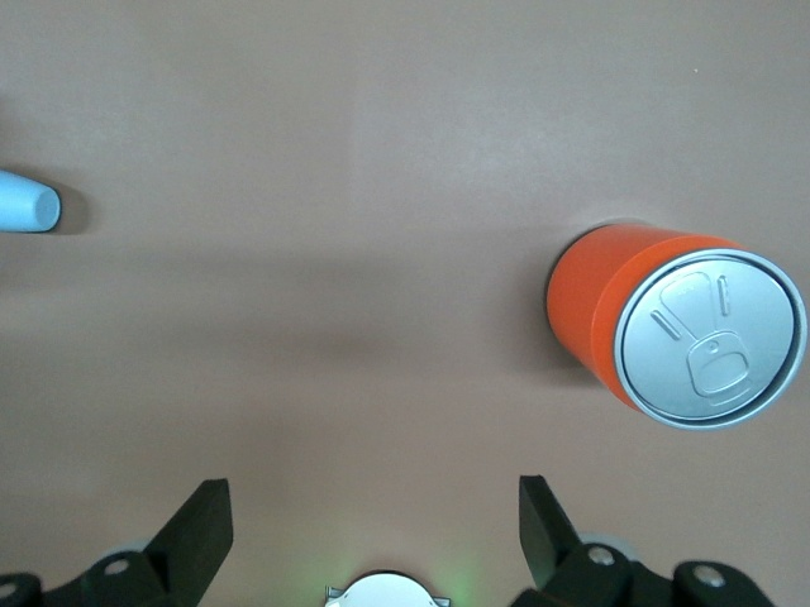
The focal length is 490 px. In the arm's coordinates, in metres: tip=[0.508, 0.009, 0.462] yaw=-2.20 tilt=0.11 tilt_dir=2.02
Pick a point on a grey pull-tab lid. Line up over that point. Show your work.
Grey pull-tab lid: pixel (710, 344)
Where the gripper would land: (414, 275)
Error right in the image ≈ 0.263 m
Error up in the image ≈ -0.033 m
Image right, in the arm's axes = (cos(yaw), sin(yaw)) = (cos(-2.20), sin(-2.20)) = (-0.589, -0.808)
Image up, in the arm's axes = (-sin(yaw), cos(yaw)) = (0.808, -0.589)
Move = error right * image right + error up * image up = 0.263 * (-0.589, -0.808) + (-0.033) * (0.808, -0.589) = (-0.182, -0.193) m
Target = tip + move = (0.508, 0.009) + (-0.182, -0.193) = (0.326, -0.184) m
Distance to move = sqrt((-0.182)^2 + (-0.193)^2) = 0.265 m
Already lined up (within 0.02 m)? 0.265 >= 0.02, so no
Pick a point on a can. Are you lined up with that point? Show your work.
Can: pixel (687, 323)
Where the gripper would land: (414, 275)
Error right in the image ≈ 0.241 m
Error up in the image ≈ -0.014 m
Image right, in the arm's axes = (cos(yaw), sin(yaw)) = (cos(-2.20), sin(-2.20)) = (-0.589, -0.808)
Image up, in the arm's axes = (-sin(yaw), cos(yaw)) = (0.808, -0.589)
Move = error right * image right + error up * image up = 0.241 * (-0.589, -0.808) + (-0.014) * (0.808, -0.589) = (-0.153, -0.186) m
Target = tip + move = (0.508, 0.009) + (-0.153, -0.186) = (0.355, -0.177) m
Distance to move = sqrt((-0.153)^2 + (-0.186)^2) = 0.241 m
Lined up (within 0.02 m)? 0.241 >= 0.02, so no
